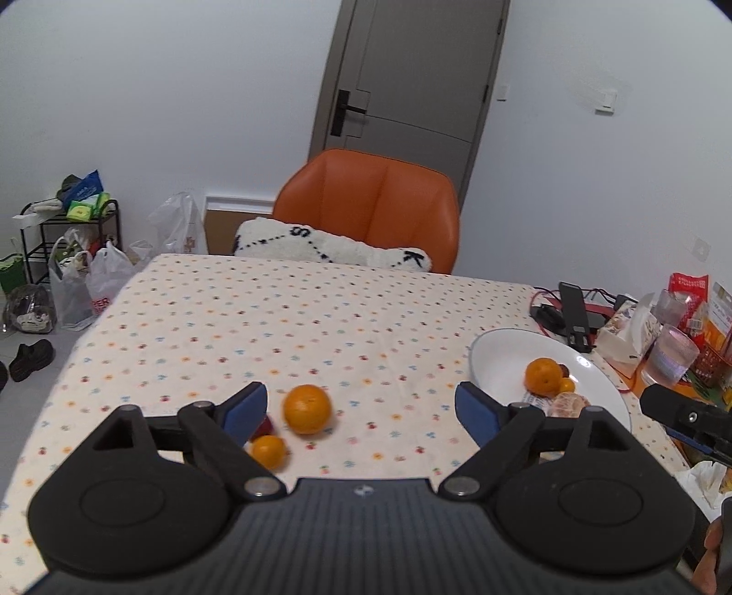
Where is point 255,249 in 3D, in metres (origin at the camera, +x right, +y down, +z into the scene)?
(-0.250, -0.131, 0.757)

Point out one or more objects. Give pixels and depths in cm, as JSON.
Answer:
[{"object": "loose orange", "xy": [306, 409], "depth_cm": 24.0}]

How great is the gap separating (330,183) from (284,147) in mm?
858

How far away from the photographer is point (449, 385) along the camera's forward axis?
0.34 metres

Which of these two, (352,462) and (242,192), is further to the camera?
(242,192)

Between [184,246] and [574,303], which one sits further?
[184,246]

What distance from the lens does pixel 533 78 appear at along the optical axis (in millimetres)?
1171

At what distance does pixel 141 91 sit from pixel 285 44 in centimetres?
74.8

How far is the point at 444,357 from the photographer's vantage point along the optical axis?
38.0cm

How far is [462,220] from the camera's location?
6.004 feet

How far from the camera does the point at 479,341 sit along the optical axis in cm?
35.2

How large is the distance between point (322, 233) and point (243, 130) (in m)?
1.02

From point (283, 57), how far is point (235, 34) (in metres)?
0.28

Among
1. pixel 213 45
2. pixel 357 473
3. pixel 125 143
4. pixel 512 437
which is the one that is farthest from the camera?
pixel 125 143

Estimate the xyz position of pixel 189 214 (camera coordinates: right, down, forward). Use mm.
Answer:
(-784, -411, 1350)

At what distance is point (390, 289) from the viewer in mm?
509

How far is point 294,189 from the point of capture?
2.684ft

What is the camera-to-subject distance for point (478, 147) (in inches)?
65.09
